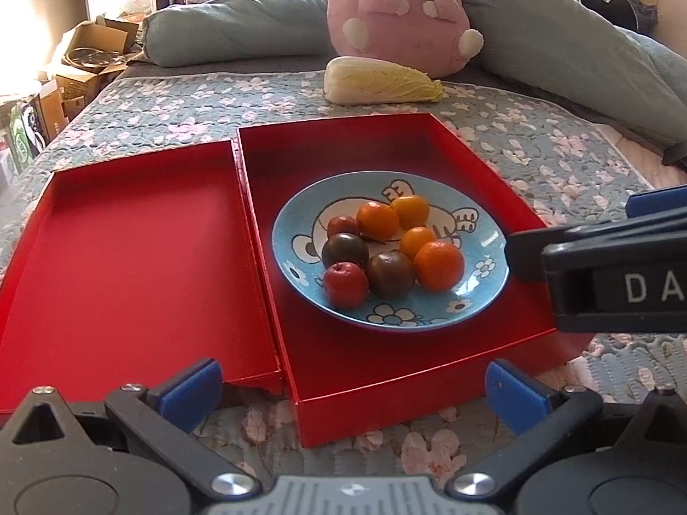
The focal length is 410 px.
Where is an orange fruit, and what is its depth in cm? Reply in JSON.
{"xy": [437, 261], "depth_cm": 31.6}
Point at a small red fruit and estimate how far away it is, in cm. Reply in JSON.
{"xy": [347, 285], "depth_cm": 29.5}
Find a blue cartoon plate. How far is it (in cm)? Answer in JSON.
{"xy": [456, 218], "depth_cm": 39.3}
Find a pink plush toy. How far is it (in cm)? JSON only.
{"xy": [395, 6], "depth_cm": 67.3}
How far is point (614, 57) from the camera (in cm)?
68.2
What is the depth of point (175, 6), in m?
0.744
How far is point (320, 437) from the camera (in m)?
0.231
